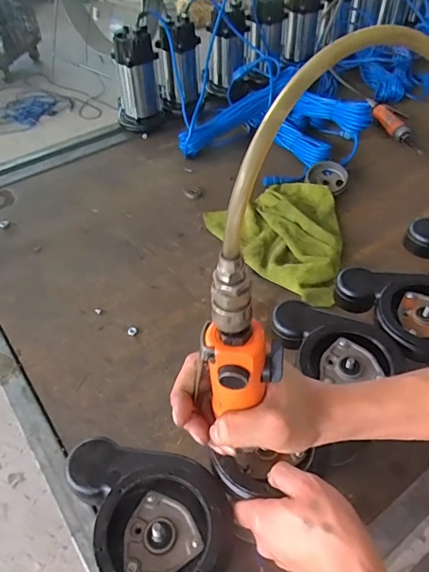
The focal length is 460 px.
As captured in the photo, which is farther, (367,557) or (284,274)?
(284,274)

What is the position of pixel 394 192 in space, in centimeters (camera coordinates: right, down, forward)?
(40.7, -21.2, 103.1)

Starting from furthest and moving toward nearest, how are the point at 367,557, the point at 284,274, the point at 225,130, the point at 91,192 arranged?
1. the point at 225,130
2. the point at 91,192
3. the point at 284,274
4. the point at 367,557

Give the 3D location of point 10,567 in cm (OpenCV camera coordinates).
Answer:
(-56.2, 77.4, 125.3)

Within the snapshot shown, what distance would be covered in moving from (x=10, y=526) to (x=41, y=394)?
90.1cm

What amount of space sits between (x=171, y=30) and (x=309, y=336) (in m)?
0.917

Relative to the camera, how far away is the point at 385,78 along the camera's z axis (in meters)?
1.306

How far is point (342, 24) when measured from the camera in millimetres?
1381

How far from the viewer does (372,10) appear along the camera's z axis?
4.765 ft

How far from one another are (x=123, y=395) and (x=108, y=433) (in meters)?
0.061

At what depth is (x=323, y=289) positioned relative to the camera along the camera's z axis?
774 millimetres

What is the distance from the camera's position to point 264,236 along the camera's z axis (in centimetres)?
89.1

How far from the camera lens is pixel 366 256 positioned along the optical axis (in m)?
0.877

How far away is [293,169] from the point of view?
1.107 metres

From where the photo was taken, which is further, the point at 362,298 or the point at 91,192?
the point at 91,192

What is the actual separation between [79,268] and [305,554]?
66.4 centimetres

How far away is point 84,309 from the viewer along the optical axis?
803 millimetres

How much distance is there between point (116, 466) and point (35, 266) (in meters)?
0.564

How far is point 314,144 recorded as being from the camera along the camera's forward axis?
3.461 ft

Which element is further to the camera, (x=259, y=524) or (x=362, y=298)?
(x=362, y=298)

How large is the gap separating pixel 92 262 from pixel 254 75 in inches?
31.43

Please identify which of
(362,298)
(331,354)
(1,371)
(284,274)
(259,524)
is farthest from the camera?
(284,274)

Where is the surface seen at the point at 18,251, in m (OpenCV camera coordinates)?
(-0.394, -0.070, 0.915)
